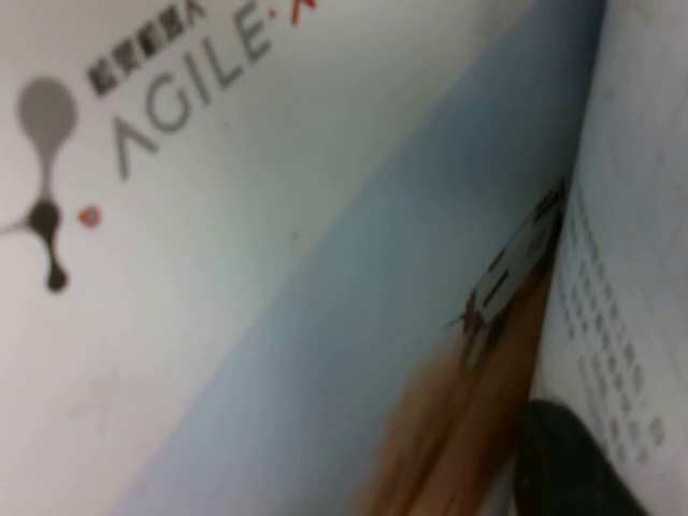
1. What's the 3D distance point [575, 453] to point [535, 446], in inches?
0.3 inches
2. i need the depth for point [575, 453]
[inches]
3.6 inches
3. Could you estimate how far point [544, 467] is from the camera, in inches?
3.5 inches
4. What's the camera's distance to point [535, 446], in inches?
3.8 inches
